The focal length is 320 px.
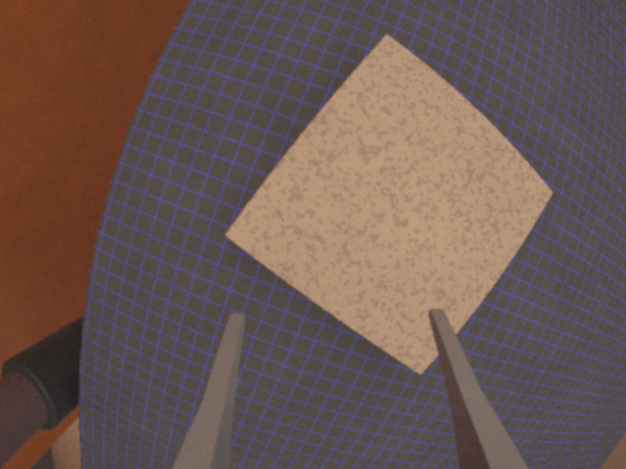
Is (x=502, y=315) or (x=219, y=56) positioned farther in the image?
(x=502, y=315)

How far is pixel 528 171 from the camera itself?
7.40 inches

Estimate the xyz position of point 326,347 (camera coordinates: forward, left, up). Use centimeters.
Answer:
(23.1, -1.0, -8.4)

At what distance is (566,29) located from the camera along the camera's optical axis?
0.202 metres

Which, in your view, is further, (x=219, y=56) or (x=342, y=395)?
(x=342, y=395)

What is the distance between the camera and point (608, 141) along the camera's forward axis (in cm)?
21.6

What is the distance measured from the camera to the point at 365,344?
0.232 m

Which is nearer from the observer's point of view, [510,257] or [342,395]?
[510,257]

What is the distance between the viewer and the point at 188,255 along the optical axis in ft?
0.727

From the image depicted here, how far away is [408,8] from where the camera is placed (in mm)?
202

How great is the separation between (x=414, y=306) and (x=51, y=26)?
22.62 inches

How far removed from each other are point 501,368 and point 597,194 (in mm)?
188

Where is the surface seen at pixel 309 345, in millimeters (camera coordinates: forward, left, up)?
(231, 2, -83)

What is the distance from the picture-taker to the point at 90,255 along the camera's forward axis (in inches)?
26.02

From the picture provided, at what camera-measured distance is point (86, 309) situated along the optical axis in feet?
0.739

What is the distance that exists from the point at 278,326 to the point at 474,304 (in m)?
0.139

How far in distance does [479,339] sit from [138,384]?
0.293 m

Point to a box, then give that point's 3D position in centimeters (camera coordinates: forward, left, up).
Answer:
(394, 206), at (18.9, -4.9, 1.7)
